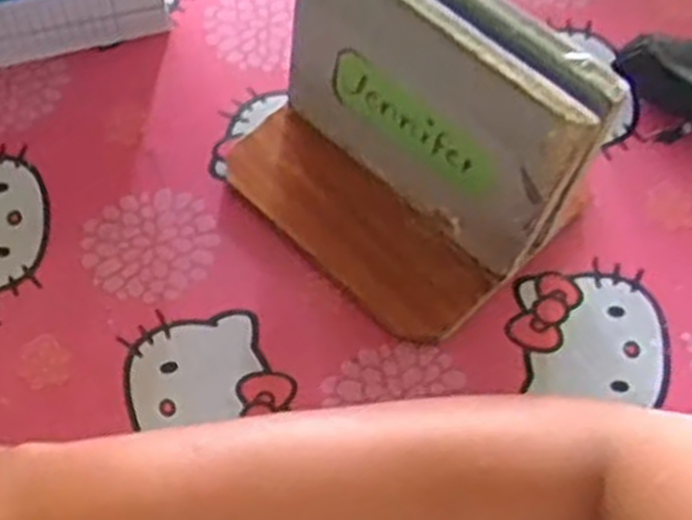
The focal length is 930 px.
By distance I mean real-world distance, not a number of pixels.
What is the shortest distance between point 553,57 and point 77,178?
23.8 centimetres

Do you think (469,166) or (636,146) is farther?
(636,146)

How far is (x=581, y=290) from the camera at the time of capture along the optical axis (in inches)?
18.27

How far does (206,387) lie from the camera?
0.43 meters

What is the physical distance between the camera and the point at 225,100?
507mm

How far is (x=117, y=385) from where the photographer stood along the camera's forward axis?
42.0 cm

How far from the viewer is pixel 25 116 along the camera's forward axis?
0.49 metres

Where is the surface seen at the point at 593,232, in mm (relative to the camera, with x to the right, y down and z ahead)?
(121, -13, 479)

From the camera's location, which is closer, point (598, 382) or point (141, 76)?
point (598, 382)

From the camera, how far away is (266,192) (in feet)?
1.55

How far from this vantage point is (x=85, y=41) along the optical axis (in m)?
0.51

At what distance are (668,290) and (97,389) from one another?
27.8 cm

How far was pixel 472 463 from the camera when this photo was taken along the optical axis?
0.31m

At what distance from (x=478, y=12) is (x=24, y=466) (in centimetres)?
24.8

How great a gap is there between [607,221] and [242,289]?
185 millimetres

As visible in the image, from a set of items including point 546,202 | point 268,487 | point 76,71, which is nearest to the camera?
point 268,487

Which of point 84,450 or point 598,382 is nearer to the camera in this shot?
point 84,450

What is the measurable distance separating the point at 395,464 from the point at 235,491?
5.4 cm

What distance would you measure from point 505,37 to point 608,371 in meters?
0.16

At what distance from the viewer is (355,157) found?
1.584ft

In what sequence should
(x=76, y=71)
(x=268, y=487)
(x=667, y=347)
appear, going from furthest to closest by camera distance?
(x=76, y=71) > (x=667, y=347) > (x=268, y=487)

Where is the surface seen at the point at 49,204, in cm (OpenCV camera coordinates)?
(-15.1, -2.9, 46.6)

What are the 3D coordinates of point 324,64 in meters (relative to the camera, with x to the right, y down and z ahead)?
(-0.011, -0.092, 0.456)
